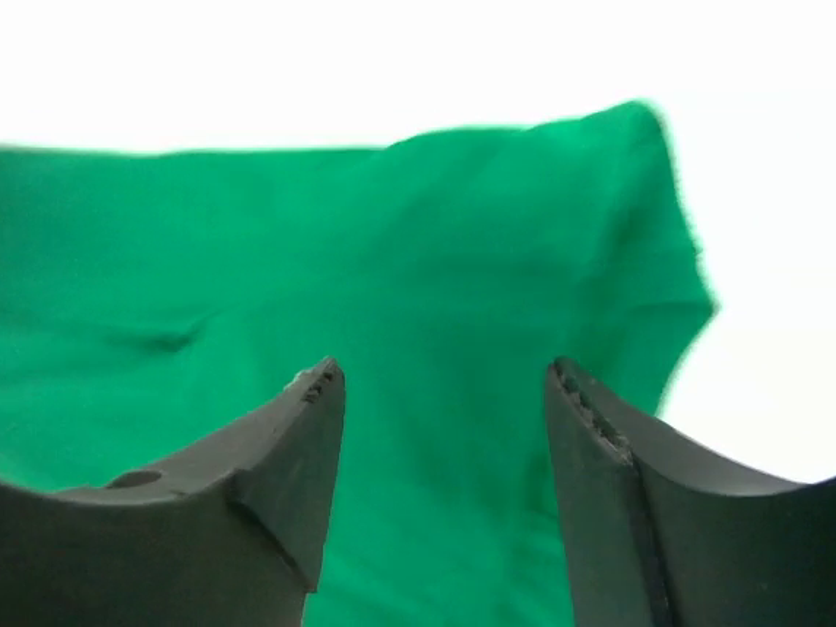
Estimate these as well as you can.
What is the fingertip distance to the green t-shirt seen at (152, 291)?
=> ~8.2 inches
